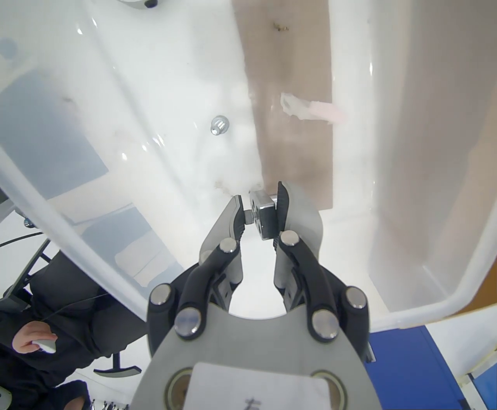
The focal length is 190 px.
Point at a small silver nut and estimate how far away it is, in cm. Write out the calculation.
Position in the image: (220, 125)
Edge pixels: (219, 115), (219, 134)
Apparent span = 134 − 115 = 19 px
True span ≈ 1.4 cm
Distance from the camera = focal length × true span ÷ apparent span = 190 × 1.4 ÷ 19 = 14.0 cm
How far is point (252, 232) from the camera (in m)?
0.20
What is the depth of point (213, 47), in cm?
11.6
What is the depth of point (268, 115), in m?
0.14
